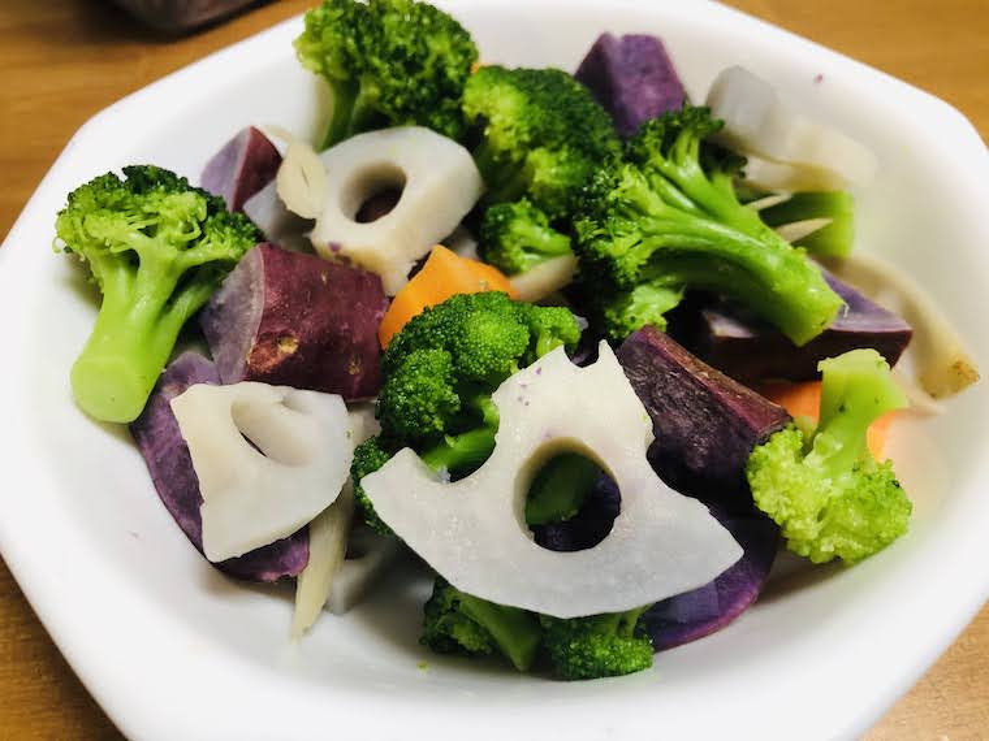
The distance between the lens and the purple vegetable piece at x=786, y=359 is nine inches.
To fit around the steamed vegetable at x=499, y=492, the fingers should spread two inches.
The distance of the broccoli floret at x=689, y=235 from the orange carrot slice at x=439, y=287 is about two inches.
